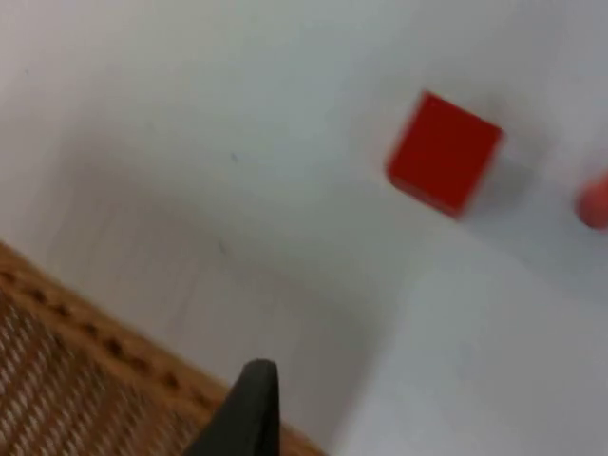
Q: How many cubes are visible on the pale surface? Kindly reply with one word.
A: One
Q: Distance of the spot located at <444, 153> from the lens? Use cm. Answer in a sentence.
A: The spot located at <444, 153> has a depth from the camera of 32 cm.
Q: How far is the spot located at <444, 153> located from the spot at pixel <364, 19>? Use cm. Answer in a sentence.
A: The straight-line distance between the spot located at <444, 153> and the spot at pixel <364, 19> is 13 cm.
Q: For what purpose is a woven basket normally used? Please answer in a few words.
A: Holding or storing items
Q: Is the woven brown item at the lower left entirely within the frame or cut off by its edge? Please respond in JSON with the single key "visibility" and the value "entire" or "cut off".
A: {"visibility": "cut off"}
